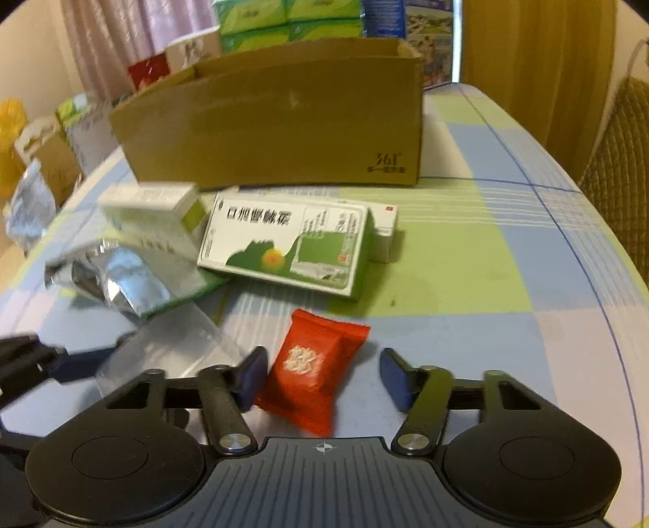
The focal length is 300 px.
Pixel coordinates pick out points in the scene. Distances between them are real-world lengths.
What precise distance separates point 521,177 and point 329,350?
310 mm

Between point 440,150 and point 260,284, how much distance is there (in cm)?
27.5

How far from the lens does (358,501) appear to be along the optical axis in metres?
0.042

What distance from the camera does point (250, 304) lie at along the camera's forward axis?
20.8 centimetres

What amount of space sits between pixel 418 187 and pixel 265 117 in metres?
0.163

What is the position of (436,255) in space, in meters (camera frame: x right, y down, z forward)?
(0.087, -0.019, 0.221)

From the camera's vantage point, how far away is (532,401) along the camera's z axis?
0.065 metres

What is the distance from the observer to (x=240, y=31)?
40.5 cm

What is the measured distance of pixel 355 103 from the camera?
8.85 inches

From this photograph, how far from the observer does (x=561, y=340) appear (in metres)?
0.157

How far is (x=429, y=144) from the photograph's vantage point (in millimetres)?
345

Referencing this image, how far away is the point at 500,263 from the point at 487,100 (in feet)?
1.604

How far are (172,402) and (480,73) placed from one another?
2.647ft

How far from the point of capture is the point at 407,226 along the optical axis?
24.7 cm

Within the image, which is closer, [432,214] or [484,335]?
[484,335]

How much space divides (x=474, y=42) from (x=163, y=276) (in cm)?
75.9

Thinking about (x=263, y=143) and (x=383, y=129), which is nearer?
(x=383, y=129)

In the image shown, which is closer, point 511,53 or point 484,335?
point 484,335

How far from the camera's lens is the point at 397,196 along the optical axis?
27.6cm

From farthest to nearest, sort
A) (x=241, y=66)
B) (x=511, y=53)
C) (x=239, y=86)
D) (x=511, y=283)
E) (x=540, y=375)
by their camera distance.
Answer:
1. (x=511, y=53)
2. (x=241, y=66)
3. (x=239, y=86)
4. (x=511, y=283)
5. (x=540, y=375)

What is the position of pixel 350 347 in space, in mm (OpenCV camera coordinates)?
(15, 35, 158)

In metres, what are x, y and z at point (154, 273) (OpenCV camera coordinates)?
(-0.111, -0.005, 0.178)

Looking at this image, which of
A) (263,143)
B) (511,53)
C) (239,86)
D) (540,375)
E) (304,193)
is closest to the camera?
(540,375)
